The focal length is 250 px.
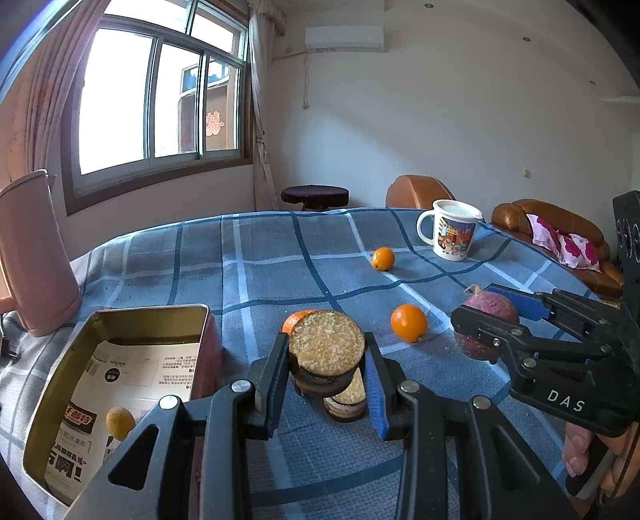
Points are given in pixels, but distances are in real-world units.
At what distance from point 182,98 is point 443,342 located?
196.9cm

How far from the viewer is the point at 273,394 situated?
77 mm

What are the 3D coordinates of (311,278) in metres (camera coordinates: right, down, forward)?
(-0.015, 0.003, 0.342)

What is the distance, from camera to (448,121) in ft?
6.146

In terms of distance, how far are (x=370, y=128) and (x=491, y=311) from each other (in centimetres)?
250.9

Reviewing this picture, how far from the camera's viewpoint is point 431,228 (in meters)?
0.463

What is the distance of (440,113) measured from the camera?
6.092ft

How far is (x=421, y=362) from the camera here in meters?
0.205

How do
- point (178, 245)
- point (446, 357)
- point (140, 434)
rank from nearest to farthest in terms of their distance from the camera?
point (140, 434) < point (446, 357) < point (178, 245)

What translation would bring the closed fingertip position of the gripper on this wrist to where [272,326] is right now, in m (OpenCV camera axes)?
(-0.051, 0.017, 0.115)

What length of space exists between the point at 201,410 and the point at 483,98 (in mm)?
2996

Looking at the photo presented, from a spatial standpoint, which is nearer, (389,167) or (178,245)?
(178,245)

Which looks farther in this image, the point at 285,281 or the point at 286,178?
the point at 286,178

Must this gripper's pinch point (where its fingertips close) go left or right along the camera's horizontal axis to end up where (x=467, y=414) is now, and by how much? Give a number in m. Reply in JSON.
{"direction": "right", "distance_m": 0.047}

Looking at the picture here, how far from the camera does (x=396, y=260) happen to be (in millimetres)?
403

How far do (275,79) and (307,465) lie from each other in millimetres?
2951

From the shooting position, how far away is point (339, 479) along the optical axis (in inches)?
4.47

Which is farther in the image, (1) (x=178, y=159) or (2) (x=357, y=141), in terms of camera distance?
(2) (x=357, y=141)

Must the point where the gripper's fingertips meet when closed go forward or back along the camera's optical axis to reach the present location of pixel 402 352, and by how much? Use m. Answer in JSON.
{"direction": "forward", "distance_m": 0.088}

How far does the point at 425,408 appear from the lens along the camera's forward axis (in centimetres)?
6.3

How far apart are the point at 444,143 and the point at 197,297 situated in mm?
2591

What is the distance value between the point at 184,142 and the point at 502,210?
287.0 cm

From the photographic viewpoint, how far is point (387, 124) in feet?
6.723

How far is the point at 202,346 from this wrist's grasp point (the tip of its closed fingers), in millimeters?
90

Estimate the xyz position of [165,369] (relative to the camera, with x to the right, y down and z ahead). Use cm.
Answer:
(-14.5, 8.6, 18.1)

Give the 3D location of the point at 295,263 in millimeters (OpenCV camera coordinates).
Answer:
(-40, -18, 368)

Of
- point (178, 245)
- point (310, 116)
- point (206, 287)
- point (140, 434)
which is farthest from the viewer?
point (310, 116)
